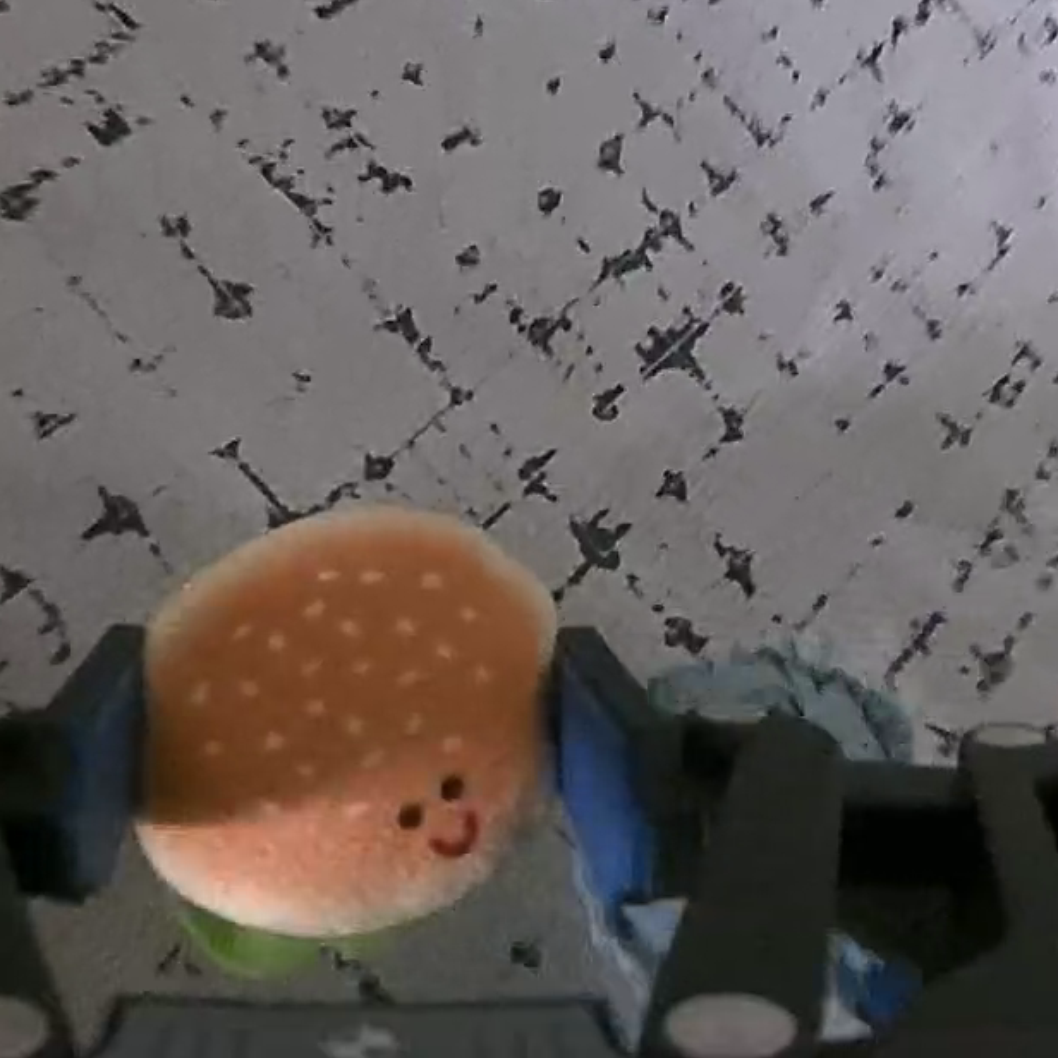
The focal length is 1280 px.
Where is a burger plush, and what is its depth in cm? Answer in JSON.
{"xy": [349, 674], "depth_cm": 12.9}
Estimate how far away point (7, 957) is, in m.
0.07
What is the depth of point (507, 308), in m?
0.25
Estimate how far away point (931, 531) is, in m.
0.25
